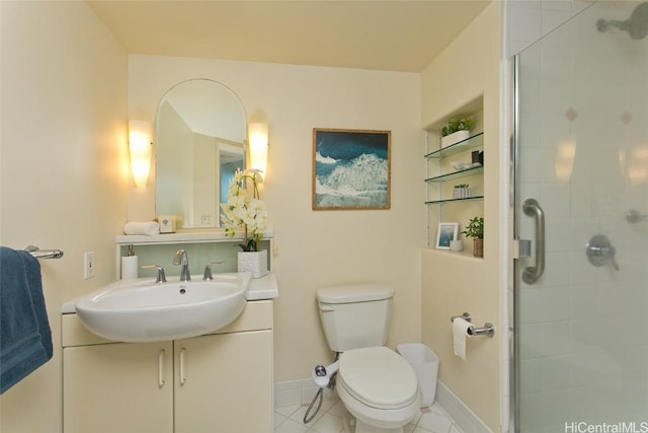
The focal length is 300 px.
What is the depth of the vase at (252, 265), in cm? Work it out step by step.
Edges: (237, 263), (267, 263)
True size ~ 16.4 cm
Size in pixels = 267 - 237 = 30 px
Distance from the camera = focal length * true size / size in pixels = 300 * 16.4 / 30 = 164.0 cm
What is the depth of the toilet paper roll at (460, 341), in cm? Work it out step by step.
Edges: (463, 318), (455, 355)
True size ~ 18.6 cm
Size in pixels = sqrt((463 - 455)**2 + (355 - 318)**2) = 38 px
Distance from the camera = focal length * true size / size in pixels = 300 * 18.6 / 38 = 146.8 cm
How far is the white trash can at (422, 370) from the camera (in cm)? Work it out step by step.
Edges: (402, 343), (431, 405)
True size ~ 40.3 cm
Size in pixels = sqrt((431 - 402)**2 + (405 - 343)**2) = 68 px
Distance from the camera = focal length * true size / size in pixels = 300 * 40.3 / 68 = 177.8 cm
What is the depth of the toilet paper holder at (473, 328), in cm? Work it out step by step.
Edges: (452, 316), (493, 335)
True size ~ 21.1 cm
Size in pixels = sqrt((493 - 452)**2 + (335 - 316)**2) = 45 px
Distance from the camera = focal length * true size / size in pixels = 300 * 21.1 / 45 = 140.7 cm
